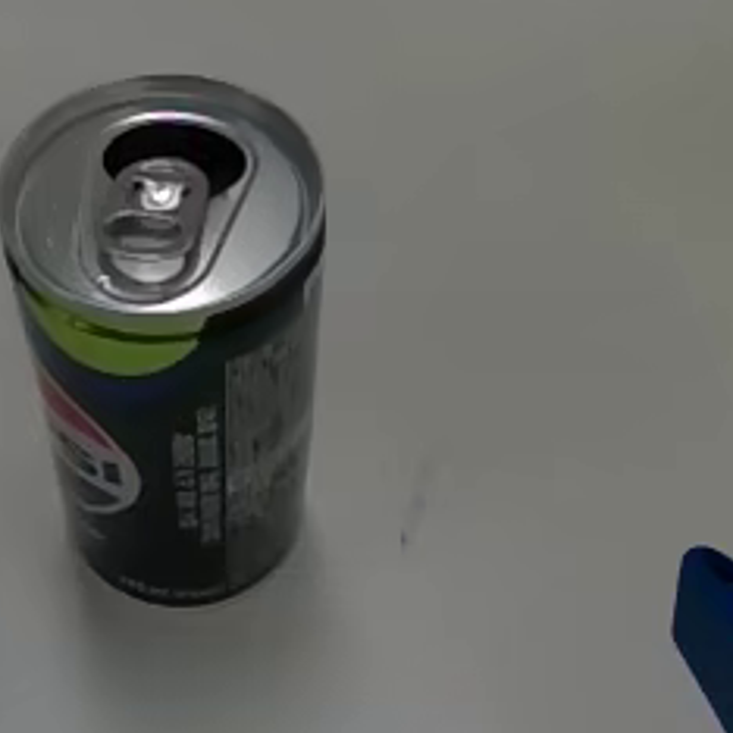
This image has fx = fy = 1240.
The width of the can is 4.7cm.
